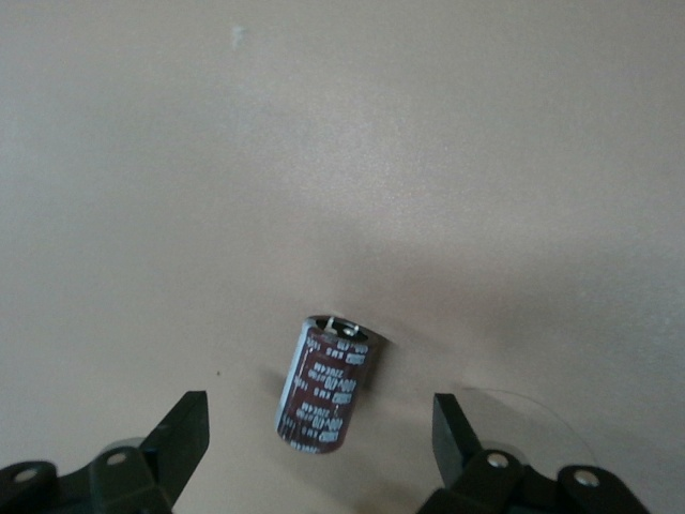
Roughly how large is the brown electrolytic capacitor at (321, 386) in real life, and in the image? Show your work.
True span: about 5.3 cm
Edges: (298, 449), (346, 320)
Apparent span = sqrt((346 - 298)^2 + (449 - 320)^2) = 138 px
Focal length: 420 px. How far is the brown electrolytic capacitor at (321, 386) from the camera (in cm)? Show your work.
Distance from the camera = focal length * true span / apparent span = 420 * 5.3 / 138 = 16.1 cm
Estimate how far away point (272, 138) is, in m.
0.18
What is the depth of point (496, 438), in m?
0.16
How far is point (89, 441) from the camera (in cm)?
22.1
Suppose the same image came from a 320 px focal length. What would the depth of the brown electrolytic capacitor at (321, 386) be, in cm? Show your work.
Distance from the camera = focal length * true span / apparent span = 320 * 5.3 / 138 = 12.3 cm
